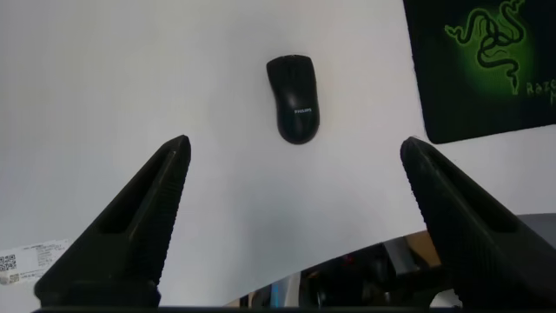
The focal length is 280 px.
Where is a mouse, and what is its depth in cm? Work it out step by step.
Position in the image: (290, 69)
Edges: (288, 56), (304, 143)
Apparent size = √((304 - 288)² + (143 - 56)²) = 88 px
Physical size ≈ 10.9 cm
Depth = focal length × physical size / apparent size = 280 × 10.9 / 88 = 34.7 cm
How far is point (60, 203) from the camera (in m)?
0.32
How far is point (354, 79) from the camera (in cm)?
38.3
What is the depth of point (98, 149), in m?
0.33
